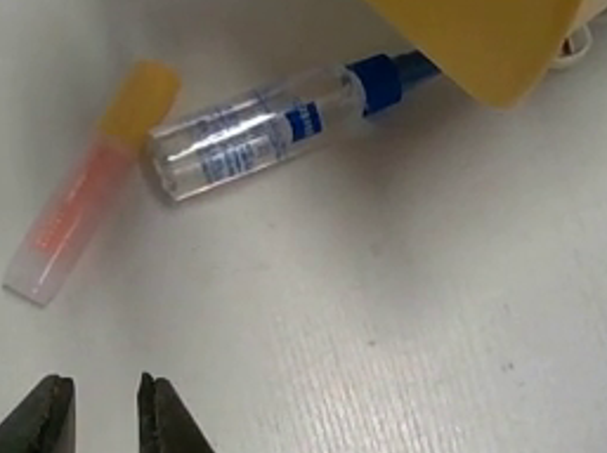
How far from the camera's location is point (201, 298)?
0.381 meters

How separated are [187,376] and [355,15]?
7.35 inches

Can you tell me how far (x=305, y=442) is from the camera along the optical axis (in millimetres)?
359

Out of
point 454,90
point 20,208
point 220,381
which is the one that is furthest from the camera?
point 454,90

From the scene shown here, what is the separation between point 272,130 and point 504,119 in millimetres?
105

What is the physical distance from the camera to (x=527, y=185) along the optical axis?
0.411 meters

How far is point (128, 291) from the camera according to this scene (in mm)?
380

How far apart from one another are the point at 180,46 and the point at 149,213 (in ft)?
0.282

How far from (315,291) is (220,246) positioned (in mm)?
44

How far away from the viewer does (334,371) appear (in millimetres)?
371

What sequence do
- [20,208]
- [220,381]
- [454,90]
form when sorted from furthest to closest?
[454,90] → [20,208] → [220,381]

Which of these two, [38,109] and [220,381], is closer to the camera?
[220,381]

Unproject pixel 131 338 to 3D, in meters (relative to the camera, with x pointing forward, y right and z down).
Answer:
(0.372, -0.071, 0.046)

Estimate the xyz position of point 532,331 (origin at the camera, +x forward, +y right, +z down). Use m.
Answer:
(0.384, 0.089, 0.042)

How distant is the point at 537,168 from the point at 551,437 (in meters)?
0.115

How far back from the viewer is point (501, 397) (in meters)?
0.371

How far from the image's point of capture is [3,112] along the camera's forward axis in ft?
1.356

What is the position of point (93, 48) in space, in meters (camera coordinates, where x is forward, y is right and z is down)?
(0.430, -0.098, -0.083)

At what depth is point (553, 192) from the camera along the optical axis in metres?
0.410

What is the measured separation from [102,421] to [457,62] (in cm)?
18.7

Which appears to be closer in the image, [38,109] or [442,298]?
[442,298]

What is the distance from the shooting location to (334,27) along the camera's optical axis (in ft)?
1.440

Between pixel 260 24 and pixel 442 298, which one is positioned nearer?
pixel 442 298
